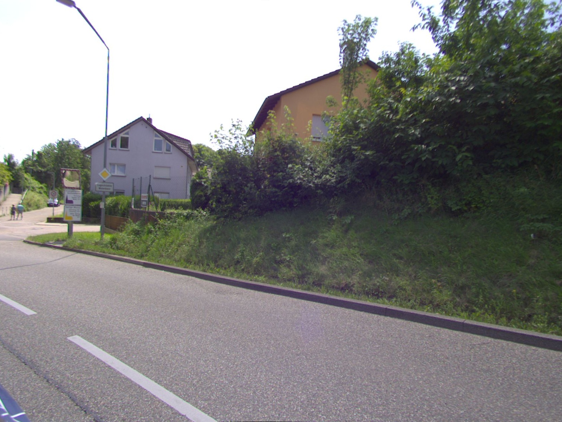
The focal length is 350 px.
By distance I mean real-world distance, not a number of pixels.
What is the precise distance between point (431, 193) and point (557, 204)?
2162 mm

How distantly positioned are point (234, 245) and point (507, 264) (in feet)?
20.0

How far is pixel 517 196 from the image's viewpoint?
6.68 metres

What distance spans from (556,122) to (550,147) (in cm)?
66

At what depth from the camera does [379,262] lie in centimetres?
681

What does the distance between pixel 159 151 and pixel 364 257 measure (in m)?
35.7

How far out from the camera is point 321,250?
25.8 feet

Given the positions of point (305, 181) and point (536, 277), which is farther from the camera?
point (305, 181)

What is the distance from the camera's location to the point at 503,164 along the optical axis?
25.1 ft

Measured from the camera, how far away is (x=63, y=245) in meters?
13.2

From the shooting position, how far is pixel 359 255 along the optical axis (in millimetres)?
7124

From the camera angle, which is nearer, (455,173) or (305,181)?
(455,173)

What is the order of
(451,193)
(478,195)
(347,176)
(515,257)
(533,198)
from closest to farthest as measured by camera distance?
1. (515,257)
2. (533,198)
3. (478,195)
4. (451,193)
5. (347,176)

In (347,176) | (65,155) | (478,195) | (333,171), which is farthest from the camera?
(65,155)

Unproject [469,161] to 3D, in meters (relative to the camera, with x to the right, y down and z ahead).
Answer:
(3.83, -0.98, 7.30)

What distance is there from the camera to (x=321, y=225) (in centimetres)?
852

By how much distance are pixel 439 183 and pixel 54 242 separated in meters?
14.3

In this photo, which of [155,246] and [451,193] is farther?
[155,246]

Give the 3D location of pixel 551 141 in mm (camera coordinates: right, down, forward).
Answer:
(5108, -1285, 6829)

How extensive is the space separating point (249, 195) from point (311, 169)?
2524mm

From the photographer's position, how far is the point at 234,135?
36.8 ft

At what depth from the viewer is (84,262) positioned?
31.5 ft

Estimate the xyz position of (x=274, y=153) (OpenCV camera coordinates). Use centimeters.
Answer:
(-18, -162, 1011)
